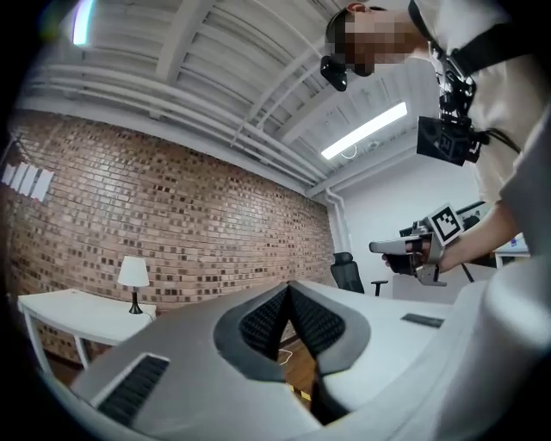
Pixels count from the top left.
Prompt: Is the spot at [212, 184] further back in the scene than the spot at [325, 211]?
Response: No

Prompt: Based on this photo, what's the distance between the spot at [250, 139] and the spot at [268, 251] in centimetres? Write numbers in words.
Response: One hundred thirty-seven centimetres

Prompt: Quick one: depth of the spot at [250, 139] in centimetres? Write numbers in words.
Response: One hundred thirty-seven centimetres

Prompt: Say how far the spot at [325, 211] is from the spot at [224, 163]. Report lengths in centimetres. Write numbers in words.
Response: Two hundred thirty-four centimetres

Prompt: How far is the spot at [212, 184] from the spot at [275, 97] in centimetres? Write numbers in words.
Response: One hundred twenty-eight centimetres

Prompt: For this image, is the spot at [275, 97] less than 55 centimetres away from the camera?
Response: No

Prompt: Find the distance between the spot at [268, 251] and the camera. Report lengths in centimetres. Write numbers in words.
Response: One hundred fifty-three centimetres

